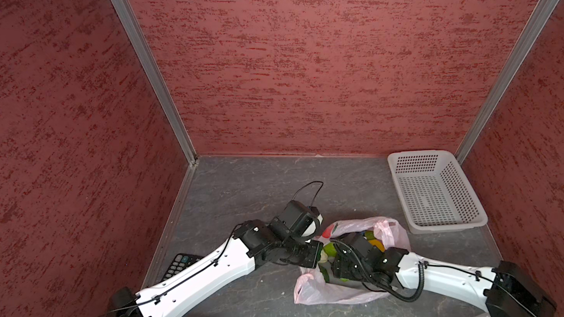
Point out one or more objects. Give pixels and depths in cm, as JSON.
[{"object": "pink printed plastic bag", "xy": [312, 287], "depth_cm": 67.1}, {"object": "white perforated plastic basket", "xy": [434, 190], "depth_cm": 112.2}]
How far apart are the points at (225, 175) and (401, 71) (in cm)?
78.8
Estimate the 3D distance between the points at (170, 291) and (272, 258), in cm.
17.8
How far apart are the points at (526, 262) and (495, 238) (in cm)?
16.5
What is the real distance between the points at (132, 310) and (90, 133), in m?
0.497
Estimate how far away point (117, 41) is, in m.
0.805
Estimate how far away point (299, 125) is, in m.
1.134
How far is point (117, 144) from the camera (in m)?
0.797
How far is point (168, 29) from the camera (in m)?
0.861
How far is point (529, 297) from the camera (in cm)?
47.3
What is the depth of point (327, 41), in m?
0.876
